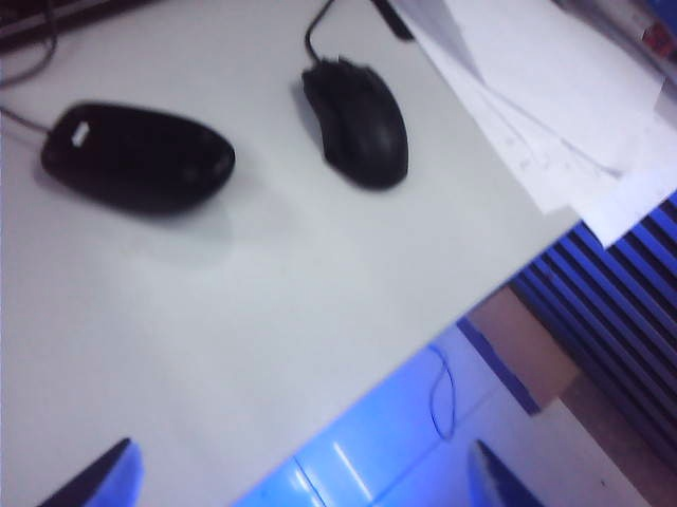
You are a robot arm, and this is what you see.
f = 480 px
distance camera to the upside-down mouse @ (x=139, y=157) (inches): 11
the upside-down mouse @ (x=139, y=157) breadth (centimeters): 6
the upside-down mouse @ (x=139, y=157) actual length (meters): 0.10
